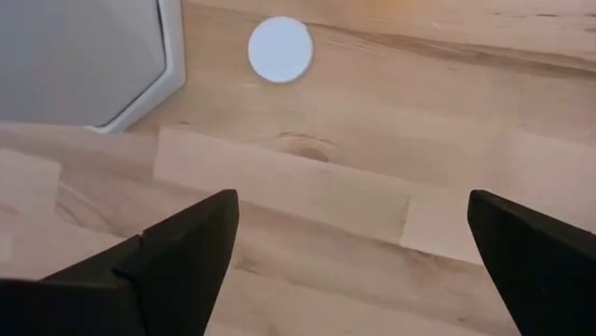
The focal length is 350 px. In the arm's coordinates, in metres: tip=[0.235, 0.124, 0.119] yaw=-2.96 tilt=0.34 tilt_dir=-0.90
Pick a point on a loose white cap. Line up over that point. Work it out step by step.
Loose white cap: pixel (280, 50)
Where the gripper would land: (373, 157)
Gap right in the image ≈ -0.064 m
Gap up in the image ≈ 0.074 m
Image right, in the arm's axes = (cos(yaw), sin(yaw)) = (cos(-2.96), sin(-2.96)) = (-0.984, -0.181)
Image up, in the arm's axes = (-sin(yaw), cos(yaw)) = (0.181, -0.984)
Move = gap right × image right + gap up × image up = -0.064 × (-0.984, -0.181) + 0.074 × (0.181, -0.984) = (0.076, -0.061) m
Goal = tip + move = (0.235, 0.124) + (0.076, -0.061) = (0.311, 0.063) m
Distance to move = √(0.076² + (-0.061)²) = 0.097 m
Lined up to begin with (within 0.02 m)? 0.097 ≥ 0.02, so no
